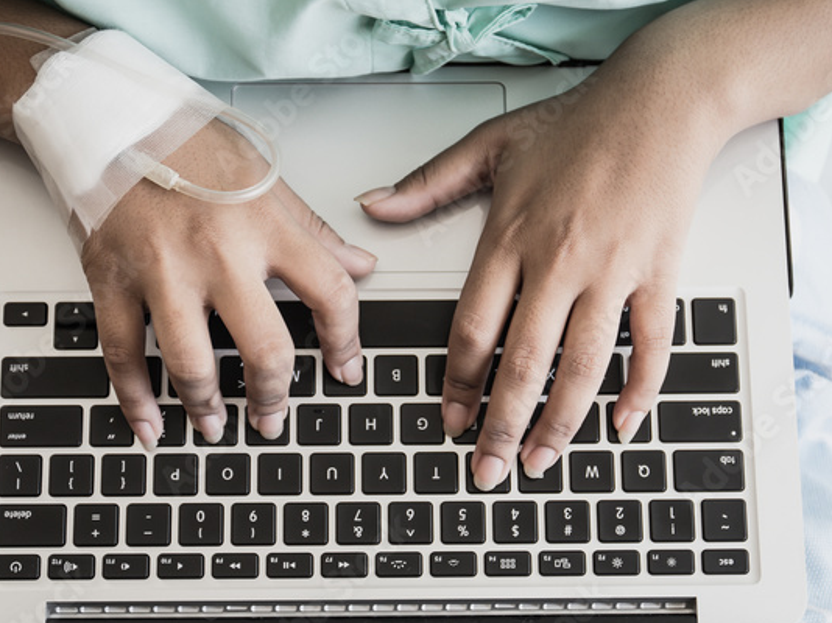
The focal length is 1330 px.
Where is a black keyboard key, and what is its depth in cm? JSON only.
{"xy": [55, 377], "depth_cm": 48.7}
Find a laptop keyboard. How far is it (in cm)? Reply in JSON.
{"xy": [356, 464], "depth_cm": 48.2}
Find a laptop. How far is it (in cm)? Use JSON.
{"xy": [365, 561], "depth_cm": 47.5}
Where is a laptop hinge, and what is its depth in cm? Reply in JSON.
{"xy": [373, 622], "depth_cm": 47.5}
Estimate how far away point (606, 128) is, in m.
0.50
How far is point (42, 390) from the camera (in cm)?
48.6
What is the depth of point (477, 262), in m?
0.49
